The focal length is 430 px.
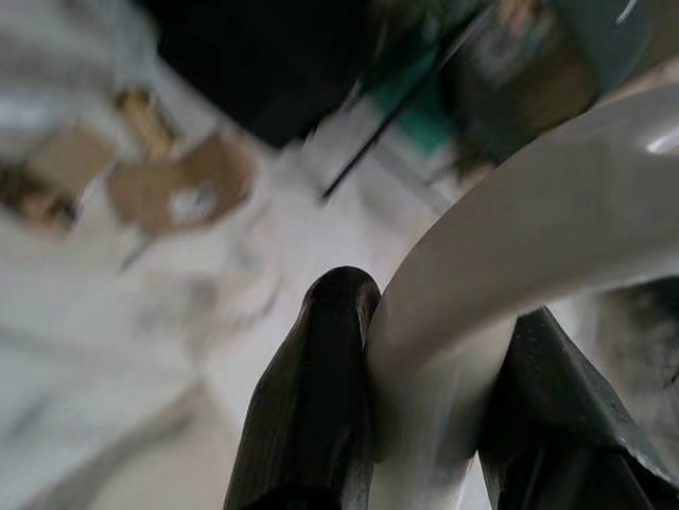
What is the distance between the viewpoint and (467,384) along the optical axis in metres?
0.063

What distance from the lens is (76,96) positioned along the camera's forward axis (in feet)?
2.609

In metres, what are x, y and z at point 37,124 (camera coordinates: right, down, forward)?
(-0.516, -0.216, 0.730)

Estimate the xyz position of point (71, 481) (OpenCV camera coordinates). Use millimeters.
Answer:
(-380, 328, 608)

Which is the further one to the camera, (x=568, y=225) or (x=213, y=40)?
(x=213, y=40)

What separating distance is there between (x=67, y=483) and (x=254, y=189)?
636 mm

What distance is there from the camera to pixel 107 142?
77.6cm

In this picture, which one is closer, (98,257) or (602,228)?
(602,228)

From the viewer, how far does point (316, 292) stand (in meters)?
0.078

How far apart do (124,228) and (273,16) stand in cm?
49.6

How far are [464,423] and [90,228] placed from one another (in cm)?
82.4

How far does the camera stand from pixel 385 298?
6.9cm

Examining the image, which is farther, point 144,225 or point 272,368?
point 144,225

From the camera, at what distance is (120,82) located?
33.53 inches

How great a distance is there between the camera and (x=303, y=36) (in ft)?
2.908

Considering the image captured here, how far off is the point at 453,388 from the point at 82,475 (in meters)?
0.746

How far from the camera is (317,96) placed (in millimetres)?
904

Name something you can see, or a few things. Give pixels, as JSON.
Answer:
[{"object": "curved pale handle", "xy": [500, 243]}]
